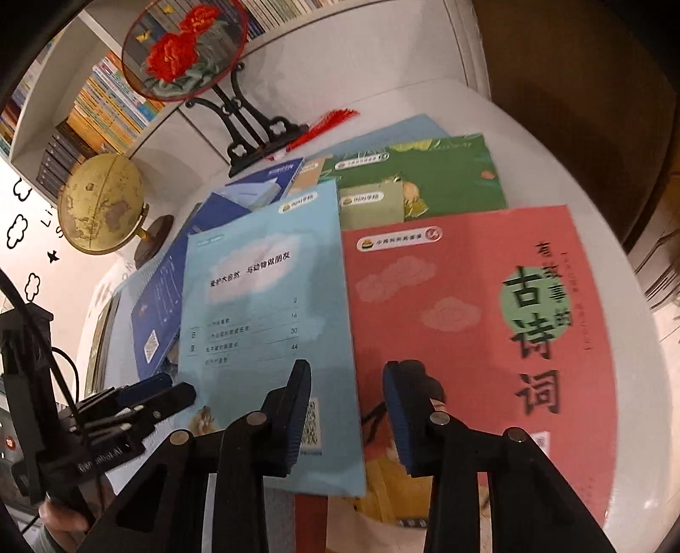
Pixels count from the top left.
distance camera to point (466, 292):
141 mm
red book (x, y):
(480, 332)
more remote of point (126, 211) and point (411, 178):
Point (126, 211)
